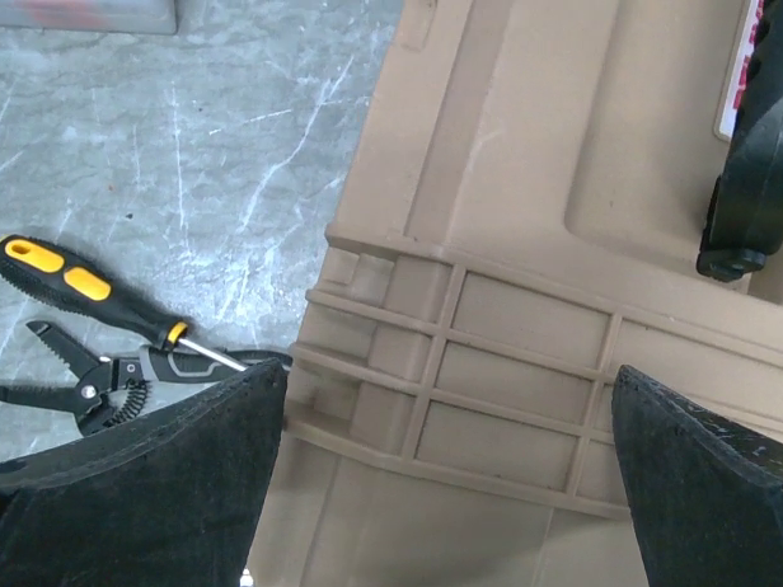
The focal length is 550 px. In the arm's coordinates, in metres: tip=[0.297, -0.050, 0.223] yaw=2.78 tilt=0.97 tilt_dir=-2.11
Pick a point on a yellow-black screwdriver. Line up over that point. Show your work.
Yellow-black screwdriver: pixel (85, 286)
Where the gripper would land: (447, 372)
Error right in the picture ≈ -0.163 m
Error up in the picture ≈ 0.035 m
Picture right, in the arm's axes = (cos(yaw), sin(yaw)) = (cos(2.78), sin(2.78)) = (-0.935, 0.354)
Picture up, in the arm's axes = (-sin(yaw), cos(yaw)) = (-0.354, -0.935)
Move = error right × picture right + error up × picture up = -0.163 × (-0.935, 0.354) + 0.035 × (-0.354, -0.935) = (0.140, -0.090) m
Target = tip + move = (0.297, -0.050) + (0.140, -0.090) = (0.437, -0.140) m
Distance to move = √(0.140² + (-0.090)²) = 0.166 m
Lined up before moving (within 0.02 m)? 0.166 ≥ 0.02, so no
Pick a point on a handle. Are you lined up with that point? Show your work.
Handle: pixel (772, 127)
Where the gripper would land: (447, 372)
Error right in the picture ≈ 0.082 m
Error up in the picture ≈ 0.066 m
Picture right, in the arm's axes = (cos(yaw), sin(yaw)) = (cos(2.78), sin(2.78)) = (-0.935, 0.354)
Picture up, in the arm's axes = (-sin(yaw), cos(yaw)) = (-0.354, -0.935)
Move = error right × picture right + error up × picture up = 0.082 × (-0.935, 0.354) + 0.066 × (-0.354, -0.935) = (-0.100, -0.033) m
Target = tip + move = (0.297, -0.050) + (-0.100, -0.033) = (0.197, -0.083) m
Distance to move = √((-0.100)² + (-0.033)²) = 0.105 m
Lined up (within 0.02 m)? 0.105 ≥ 0.02, so no
